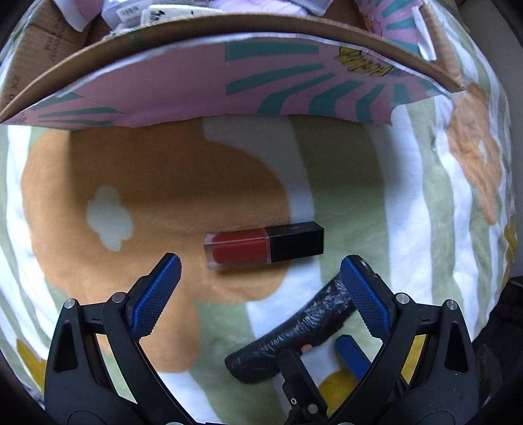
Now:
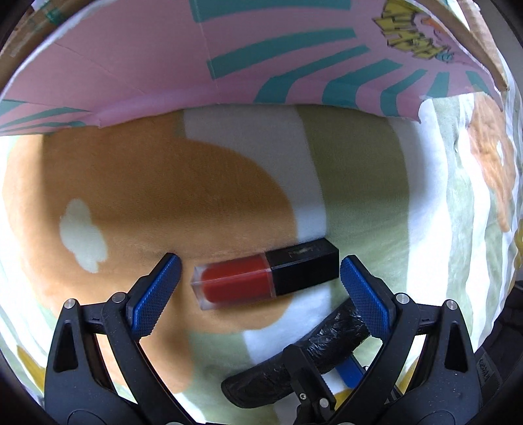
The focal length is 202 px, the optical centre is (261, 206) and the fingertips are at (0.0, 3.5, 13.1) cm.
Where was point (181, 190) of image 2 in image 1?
[200, 177]
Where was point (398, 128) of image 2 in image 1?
[372, 131]
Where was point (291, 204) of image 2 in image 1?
[285, 190]
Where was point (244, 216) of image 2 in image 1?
[249, 198]
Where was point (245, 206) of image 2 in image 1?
[250, 190]
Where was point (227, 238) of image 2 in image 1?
[235, 215]
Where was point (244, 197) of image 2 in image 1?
[249, 183]
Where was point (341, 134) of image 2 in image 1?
[324, 136]
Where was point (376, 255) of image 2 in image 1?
[358, 235]
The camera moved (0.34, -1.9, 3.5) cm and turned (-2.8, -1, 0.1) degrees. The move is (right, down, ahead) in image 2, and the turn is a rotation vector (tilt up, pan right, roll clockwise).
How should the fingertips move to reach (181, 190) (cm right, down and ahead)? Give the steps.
In image 1: (200, 177)
Lens distortion: small
Without the rotation = (200, 177) rotated by (2.8, 1, -0.1) degrees = (203, 167)
Disparity in y = 167 - 190 = -23 px
Pixels from centre = 167 - 206 = -39 px
Depth = (focal length * move down - pixels from centre * move ahead) / disparity = (202 * (-1.9) - (-39) * 3.5) / (-23) = (-383.8 - (-136.5)) / (-23) = -247.3 / (-23) = 10.8 cm
Right of the camera ~ -4.5 cm
Down from the camera ~ -0.9 cm
Offset = (right, down, depth) - fingertips = (-4.5, -0.9, 10.8) - (0.0, 3.5, 13.1) = (-4.5, -4.4, -2.3) cm
Is that point where the fingertips would close? no
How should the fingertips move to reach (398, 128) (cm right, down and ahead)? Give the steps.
In image 1: (372, 131)
Lens distortion: too large to triangulate
Depth ~ 12.0 cm
Right of the camera ~ 10.6 cm
Down from the camera ~ -6.0 cm
Offset = (right, down, depth) - fingertips = (10.6, -6.0, 12.0) - (0.0, 3.5, 13.1) = (10.6, -9.5, -1.1) cm
Is that point where the fingertips would close? no
